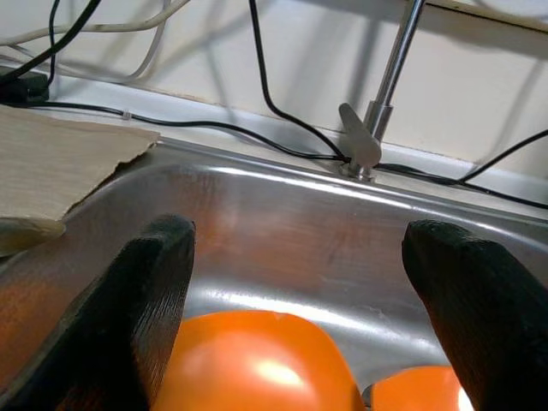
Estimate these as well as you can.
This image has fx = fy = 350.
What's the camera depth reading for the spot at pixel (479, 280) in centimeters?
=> 6.8 centimeters
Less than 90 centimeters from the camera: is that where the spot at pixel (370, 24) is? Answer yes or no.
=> Yes
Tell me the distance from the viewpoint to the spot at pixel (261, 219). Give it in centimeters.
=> 38.7 centimeters
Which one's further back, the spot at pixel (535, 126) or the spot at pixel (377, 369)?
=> The spot at pixel (535, 126)
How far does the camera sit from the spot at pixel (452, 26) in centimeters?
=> 40.1 centimeters
